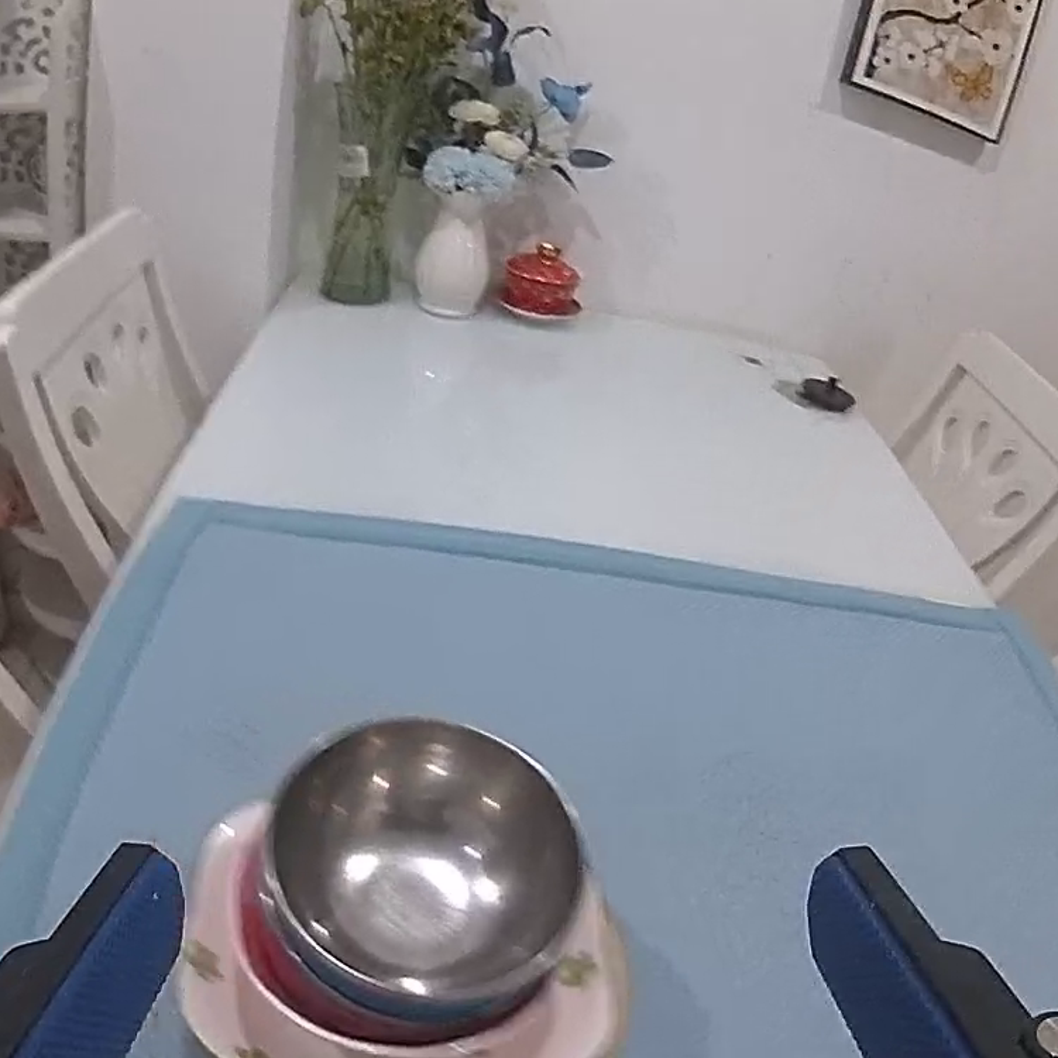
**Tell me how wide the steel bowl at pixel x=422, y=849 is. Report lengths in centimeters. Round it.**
11 centimeters

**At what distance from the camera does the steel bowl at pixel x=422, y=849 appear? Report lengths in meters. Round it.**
0.32 meters

